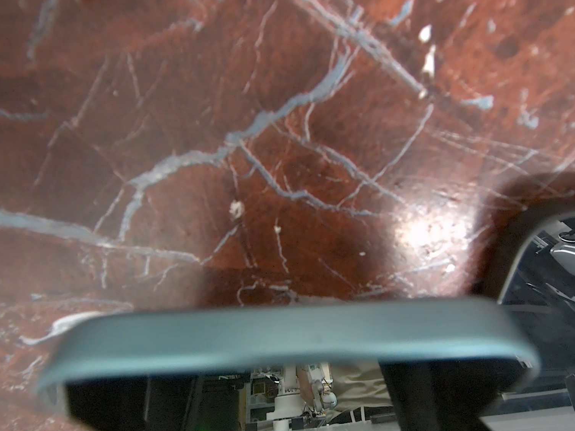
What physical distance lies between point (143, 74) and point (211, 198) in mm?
32

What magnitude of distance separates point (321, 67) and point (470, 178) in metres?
0.05

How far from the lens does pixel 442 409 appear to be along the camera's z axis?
0.206 feet

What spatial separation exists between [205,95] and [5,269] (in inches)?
3.39

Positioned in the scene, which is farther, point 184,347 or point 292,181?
point 292,181

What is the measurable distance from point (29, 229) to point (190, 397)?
6.8 cm

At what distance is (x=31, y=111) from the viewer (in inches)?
2.63

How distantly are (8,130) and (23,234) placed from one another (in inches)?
1.16

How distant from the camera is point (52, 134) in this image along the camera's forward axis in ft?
0.23

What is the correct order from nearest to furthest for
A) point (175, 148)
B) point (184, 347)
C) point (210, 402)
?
point (184, 347), point (175, 148), point (210, 402)

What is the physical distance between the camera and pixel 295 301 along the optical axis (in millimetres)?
87

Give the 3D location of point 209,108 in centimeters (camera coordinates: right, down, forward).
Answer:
(-1.9, -2.5, 6.4)

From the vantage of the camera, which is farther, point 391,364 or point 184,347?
point 391,364

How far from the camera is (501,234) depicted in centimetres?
7.3

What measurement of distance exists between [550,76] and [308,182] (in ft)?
0.20

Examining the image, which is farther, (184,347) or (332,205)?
(332,205)

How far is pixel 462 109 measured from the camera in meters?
0.06

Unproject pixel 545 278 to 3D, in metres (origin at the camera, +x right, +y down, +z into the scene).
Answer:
(0.073, 0.017, 0.068)

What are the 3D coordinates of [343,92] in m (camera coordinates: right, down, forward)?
(0.014, -0.028, 0.061)

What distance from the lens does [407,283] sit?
0.08 m

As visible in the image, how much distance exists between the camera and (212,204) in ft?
0.24

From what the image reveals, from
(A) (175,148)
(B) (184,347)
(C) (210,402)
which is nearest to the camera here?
(B) (184,347)

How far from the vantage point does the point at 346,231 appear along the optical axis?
0.248ft
